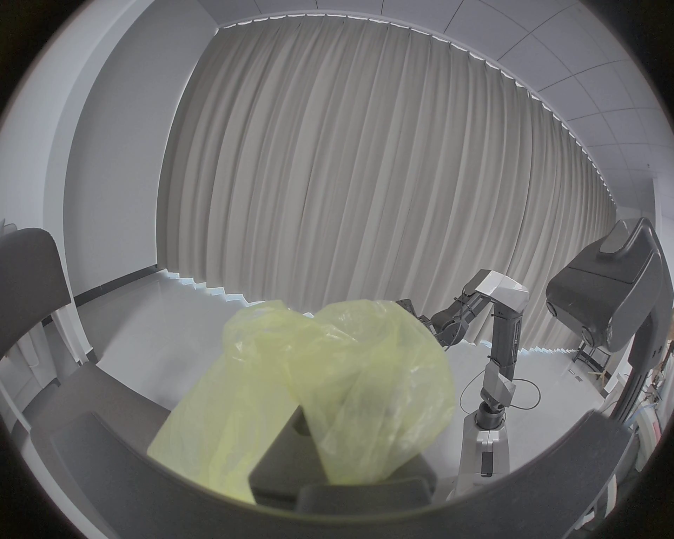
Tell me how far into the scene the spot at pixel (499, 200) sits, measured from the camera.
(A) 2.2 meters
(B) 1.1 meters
(B) 1.1 meters
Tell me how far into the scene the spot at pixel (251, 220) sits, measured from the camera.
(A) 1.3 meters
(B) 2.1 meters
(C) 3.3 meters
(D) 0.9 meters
(A) 1.3 meters
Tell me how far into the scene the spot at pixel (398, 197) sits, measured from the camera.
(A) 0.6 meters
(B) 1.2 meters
(B) 1.2 meters
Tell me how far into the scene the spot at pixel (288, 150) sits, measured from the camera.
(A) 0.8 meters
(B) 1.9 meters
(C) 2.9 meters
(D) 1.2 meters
(D) 1.2 meters
